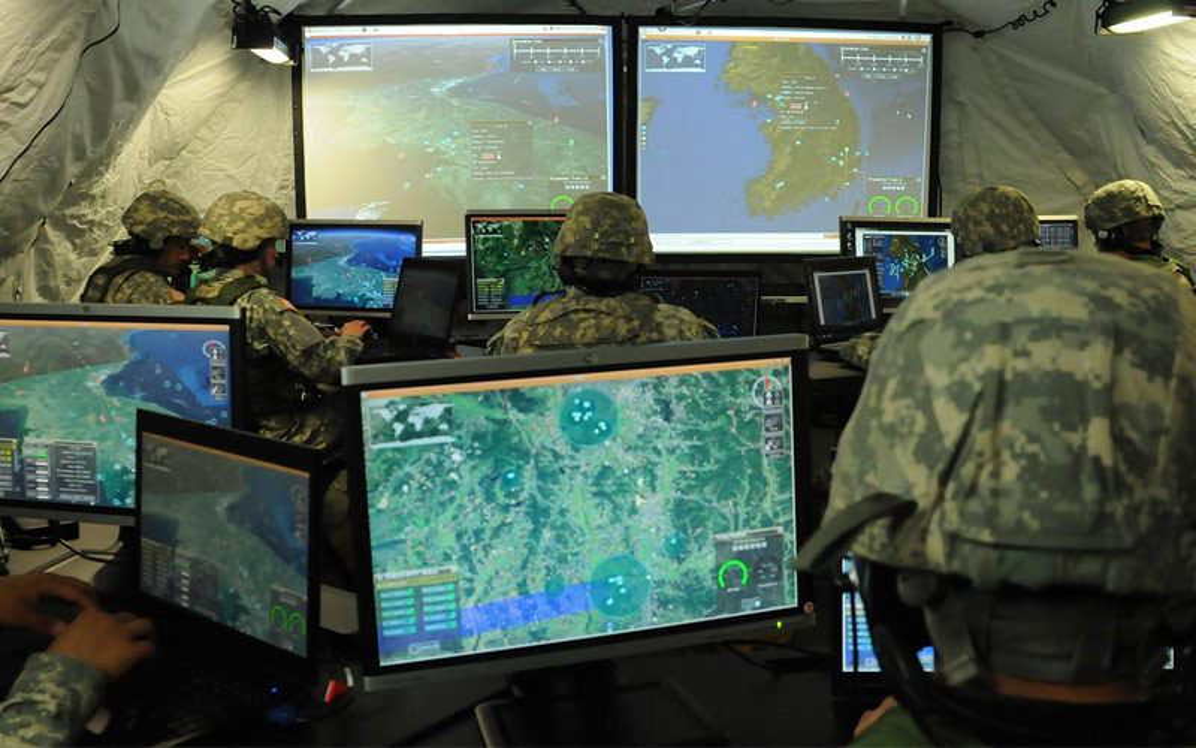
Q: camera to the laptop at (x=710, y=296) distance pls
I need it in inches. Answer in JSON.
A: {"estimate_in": 161.7}
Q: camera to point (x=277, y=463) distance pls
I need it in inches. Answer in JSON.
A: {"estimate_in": 82.1}
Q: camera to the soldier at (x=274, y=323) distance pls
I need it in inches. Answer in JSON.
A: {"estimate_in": 143.5}
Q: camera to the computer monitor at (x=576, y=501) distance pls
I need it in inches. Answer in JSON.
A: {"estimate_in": 81.3}
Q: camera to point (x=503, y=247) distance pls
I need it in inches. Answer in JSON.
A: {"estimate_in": 170.8}
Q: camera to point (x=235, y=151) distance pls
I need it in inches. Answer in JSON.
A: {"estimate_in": 216.1}
